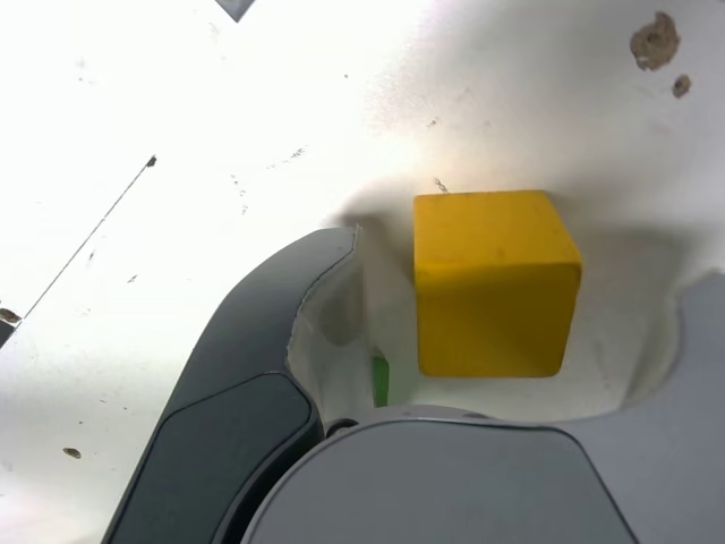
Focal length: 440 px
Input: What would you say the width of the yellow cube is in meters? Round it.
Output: I'd say 0.04 m.
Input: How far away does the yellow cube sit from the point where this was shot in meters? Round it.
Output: Close to 0.11 m.
